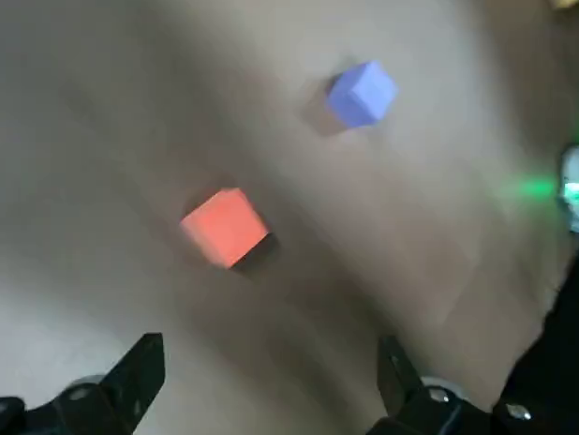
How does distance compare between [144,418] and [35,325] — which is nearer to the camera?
[35,325]

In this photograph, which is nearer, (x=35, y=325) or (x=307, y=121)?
(x=35, y=325)

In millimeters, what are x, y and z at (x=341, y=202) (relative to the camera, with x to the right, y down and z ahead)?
(78, -23, 544)

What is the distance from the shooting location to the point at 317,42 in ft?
1.67

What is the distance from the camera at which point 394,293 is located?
611 millimetres

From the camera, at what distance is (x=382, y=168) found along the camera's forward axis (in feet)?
1.92

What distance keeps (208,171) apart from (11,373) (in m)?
0.28

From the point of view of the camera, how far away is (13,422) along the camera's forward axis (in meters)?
0.09

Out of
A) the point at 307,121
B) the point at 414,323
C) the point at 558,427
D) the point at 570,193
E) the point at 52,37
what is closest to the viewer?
the point at 558,427

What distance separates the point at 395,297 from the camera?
61.3 cm

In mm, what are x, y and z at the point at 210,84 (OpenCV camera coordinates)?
(-94, -158, 434)

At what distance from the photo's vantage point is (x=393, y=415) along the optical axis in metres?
0.09

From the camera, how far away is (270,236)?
1.591 feet

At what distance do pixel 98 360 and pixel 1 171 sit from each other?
0.690 ft

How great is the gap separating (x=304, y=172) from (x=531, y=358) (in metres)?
0.75

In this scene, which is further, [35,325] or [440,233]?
[440,233]

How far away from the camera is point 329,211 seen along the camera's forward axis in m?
0.53

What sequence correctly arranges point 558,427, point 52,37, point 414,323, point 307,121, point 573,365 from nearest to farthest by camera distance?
point 558,427
point 52,37
point 307,121
point 414,323
point 573,365

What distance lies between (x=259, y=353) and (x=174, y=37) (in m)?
0.40

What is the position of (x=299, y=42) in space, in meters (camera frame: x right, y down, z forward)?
(0.013, -0.238, 0.495)

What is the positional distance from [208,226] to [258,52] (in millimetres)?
240

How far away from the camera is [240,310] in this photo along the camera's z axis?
46.6cm

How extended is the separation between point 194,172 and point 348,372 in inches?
15.19
